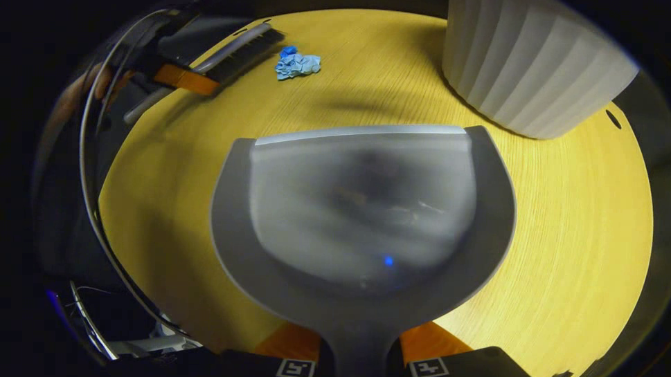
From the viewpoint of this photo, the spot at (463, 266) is 10.6 cm away.
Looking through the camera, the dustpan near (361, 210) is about 15.4 cm away.
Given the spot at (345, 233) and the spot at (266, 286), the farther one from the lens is the spot at (345, 233).
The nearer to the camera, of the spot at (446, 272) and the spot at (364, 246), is the spot at (446, 272).
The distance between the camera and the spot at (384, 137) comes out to 16.4 cm.
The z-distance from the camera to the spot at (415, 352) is 6.5 cm.
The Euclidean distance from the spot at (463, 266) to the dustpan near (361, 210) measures 8.1 cm.
